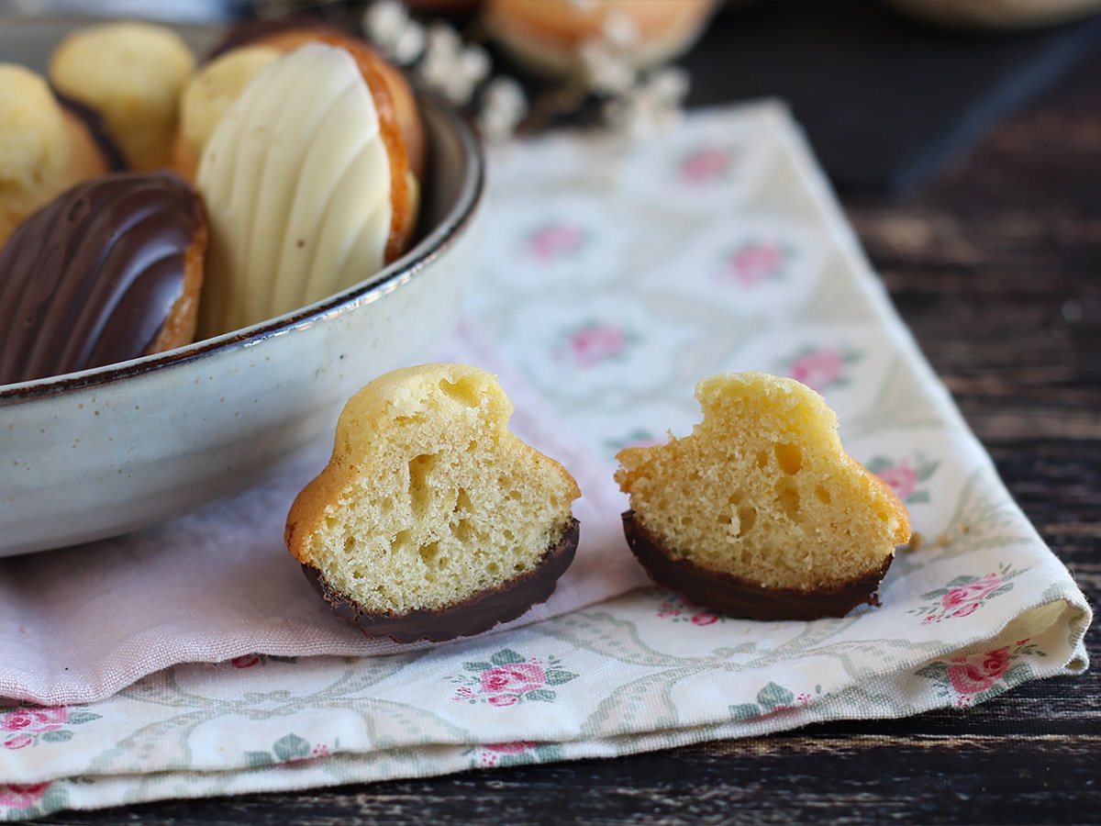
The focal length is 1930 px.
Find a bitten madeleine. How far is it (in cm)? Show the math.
Location: (434, 510)
Endpoints: (348, 618), (511, 402)
Size in pixels = sqrt((511 - 348)^2 + (618 - 402)^2) = 271 px
True size ≈ 4.4 cm
Distance = focal length * true size / size in pixels = 1930 * 4.4 / 271 = 31.3 cm
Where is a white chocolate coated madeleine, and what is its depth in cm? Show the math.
Location: (293, 191)
Endpoints: (253, 323), (332, 48)
Size in pixels = sqrt((332 - 253)^2 + (323 - 48)^2) = 286 px
True size ≈ 5.2 cm
Distance = focal length * true size / size in pixels = 1930 * 5.2 / 286 = 35.1 cm
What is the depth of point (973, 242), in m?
0.474
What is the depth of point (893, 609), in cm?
32.2
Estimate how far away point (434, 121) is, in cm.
38.6
